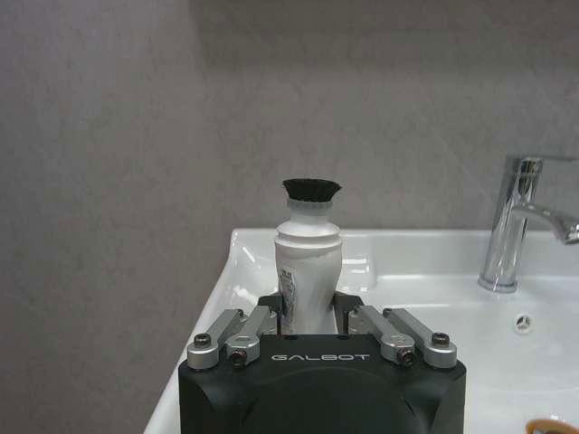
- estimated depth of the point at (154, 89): 21.1 inches
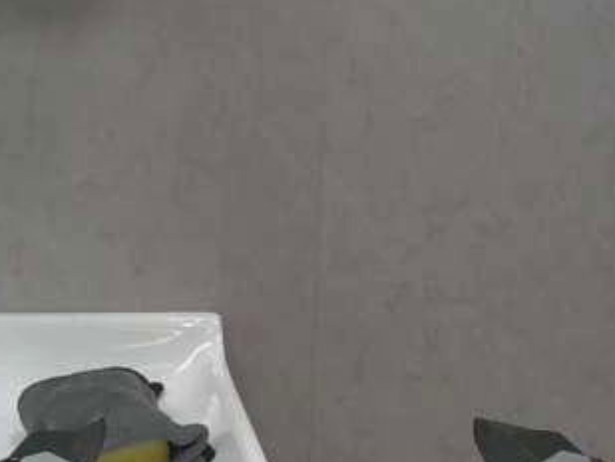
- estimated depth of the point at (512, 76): 28.7 inches
